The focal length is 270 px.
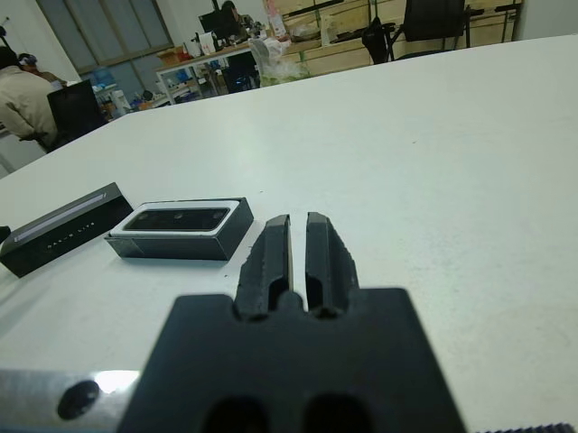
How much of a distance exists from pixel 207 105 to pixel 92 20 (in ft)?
14.661

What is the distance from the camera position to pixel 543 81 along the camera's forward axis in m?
0.308

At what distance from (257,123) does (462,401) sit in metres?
0.441

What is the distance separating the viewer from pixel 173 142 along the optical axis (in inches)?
18.38

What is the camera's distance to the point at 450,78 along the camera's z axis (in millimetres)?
386

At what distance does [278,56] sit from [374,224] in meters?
2.800

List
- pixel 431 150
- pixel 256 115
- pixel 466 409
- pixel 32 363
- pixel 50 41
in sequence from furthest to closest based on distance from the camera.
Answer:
pixel 50 41, pixel 256 115, pixel 431 150, pixel 32 363, pixel 466 409

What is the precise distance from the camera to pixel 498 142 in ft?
0.744

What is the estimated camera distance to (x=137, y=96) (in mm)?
4157

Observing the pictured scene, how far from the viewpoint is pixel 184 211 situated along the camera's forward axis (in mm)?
213

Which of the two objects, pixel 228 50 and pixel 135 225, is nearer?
pixel 135 225

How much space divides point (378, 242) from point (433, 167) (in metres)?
0.100

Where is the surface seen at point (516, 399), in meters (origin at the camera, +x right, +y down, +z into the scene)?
(0.077, 0.060, 0.093)

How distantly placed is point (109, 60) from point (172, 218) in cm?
491.6

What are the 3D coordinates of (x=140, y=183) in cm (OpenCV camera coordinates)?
(-20.6, -6.3, 34.9)

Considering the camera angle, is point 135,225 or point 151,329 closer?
point 151,329

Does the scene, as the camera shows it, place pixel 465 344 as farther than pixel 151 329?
No

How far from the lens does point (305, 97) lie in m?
0.493

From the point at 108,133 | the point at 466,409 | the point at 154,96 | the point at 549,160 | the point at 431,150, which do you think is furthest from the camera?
the point at 154,96

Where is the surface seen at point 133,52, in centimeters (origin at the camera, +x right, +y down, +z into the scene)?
(-245.1, -265.7, 392.5)

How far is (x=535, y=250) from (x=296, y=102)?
441mm

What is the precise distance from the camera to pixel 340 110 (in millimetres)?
393

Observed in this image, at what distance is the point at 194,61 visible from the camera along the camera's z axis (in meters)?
3.246
